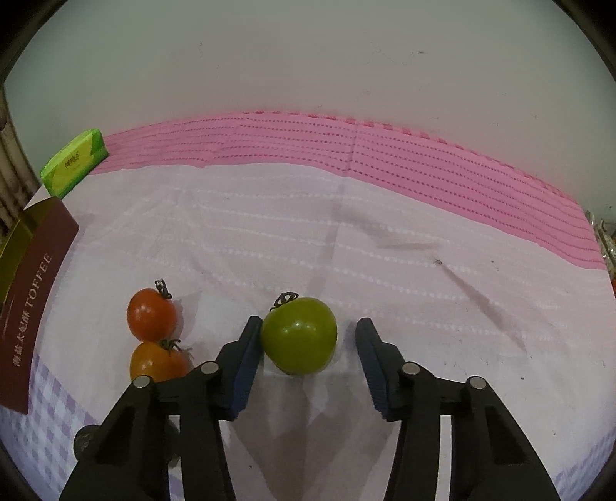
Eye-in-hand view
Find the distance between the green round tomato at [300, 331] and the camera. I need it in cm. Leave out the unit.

9.3

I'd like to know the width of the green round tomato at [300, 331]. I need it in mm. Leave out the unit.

33

